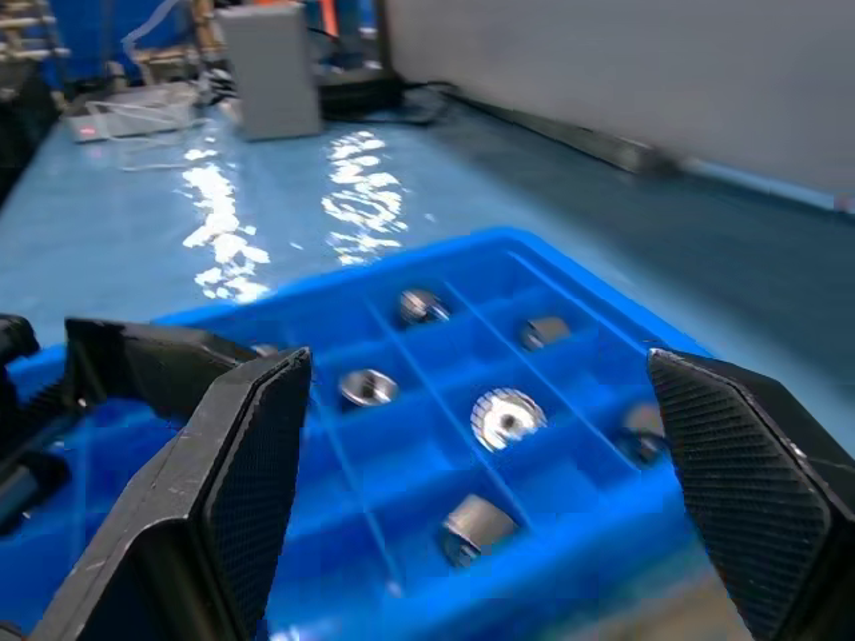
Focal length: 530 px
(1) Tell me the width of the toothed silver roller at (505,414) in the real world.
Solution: Looks like 1.3 inches.
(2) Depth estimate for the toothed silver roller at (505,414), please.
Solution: About 10.2 inches from the camera.
